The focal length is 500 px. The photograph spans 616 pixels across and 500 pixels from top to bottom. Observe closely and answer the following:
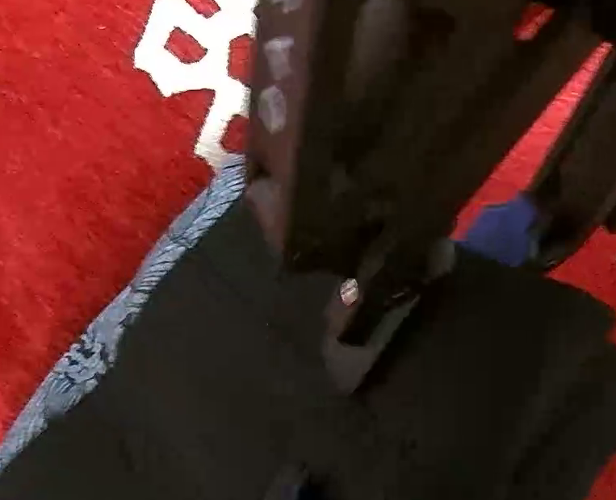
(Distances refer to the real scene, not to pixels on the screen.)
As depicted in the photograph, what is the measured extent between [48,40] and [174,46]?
7.5cm

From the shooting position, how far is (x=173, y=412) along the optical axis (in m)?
0.161

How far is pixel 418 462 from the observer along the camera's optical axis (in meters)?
0.106

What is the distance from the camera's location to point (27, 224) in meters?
0.251

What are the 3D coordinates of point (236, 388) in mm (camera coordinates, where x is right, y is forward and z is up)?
(-23, 153, -43)

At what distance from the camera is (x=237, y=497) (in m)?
0.130

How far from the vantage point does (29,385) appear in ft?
0.872

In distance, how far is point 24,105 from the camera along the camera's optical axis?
24.2cm

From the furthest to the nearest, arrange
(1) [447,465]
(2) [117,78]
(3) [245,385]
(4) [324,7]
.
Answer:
(2) [117,78], (3) [245,385], (1) [447,465], (4) [324,7]

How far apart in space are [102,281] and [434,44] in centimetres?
25.0

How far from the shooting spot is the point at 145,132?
0.262m

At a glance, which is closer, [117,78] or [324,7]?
[324,7]

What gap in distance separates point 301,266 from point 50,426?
0.172 metres

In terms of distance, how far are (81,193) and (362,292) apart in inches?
8.37

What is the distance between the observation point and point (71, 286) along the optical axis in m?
0.263

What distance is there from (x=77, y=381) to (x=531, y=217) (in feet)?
0.646

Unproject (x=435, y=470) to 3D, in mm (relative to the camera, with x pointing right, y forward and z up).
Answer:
(29, 103, -50)

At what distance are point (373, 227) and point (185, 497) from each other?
0.107 metres

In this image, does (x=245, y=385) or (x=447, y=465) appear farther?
(x=245, y=385)

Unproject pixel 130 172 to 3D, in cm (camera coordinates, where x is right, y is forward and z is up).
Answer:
(-9.8, 26.3, 4.5)

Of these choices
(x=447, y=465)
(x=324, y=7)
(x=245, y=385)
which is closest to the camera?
(x=324, y=7)

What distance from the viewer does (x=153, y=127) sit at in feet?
0.864
